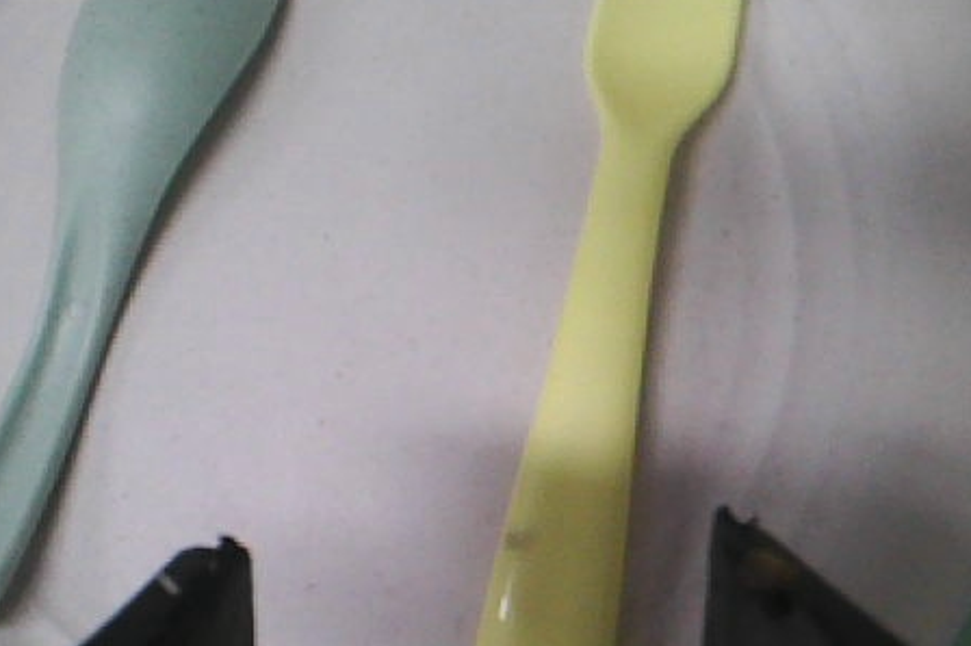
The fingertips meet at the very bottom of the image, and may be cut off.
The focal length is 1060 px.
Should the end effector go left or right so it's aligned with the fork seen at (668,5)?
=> Right.
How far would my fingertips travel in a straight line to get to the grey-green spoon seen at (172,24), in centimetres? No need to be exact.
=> 12 centimetres.
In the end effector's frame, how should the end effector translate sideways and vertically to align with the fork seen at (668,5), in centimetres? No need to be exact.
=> Right: 3 centimetres; up: 6 centimetres.
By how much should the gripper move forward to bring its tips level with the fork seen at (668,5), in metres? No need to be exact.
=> 0.10 metres.
